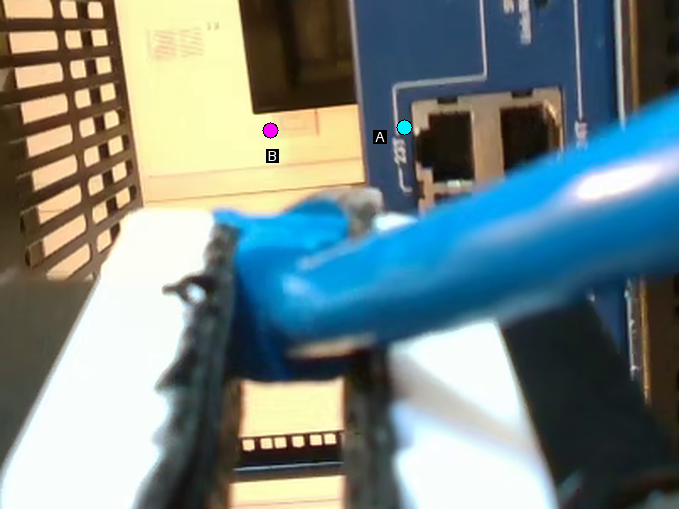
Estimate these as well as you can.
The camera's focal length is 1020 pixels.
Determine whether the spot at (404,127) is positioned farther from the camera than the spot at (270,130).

nope

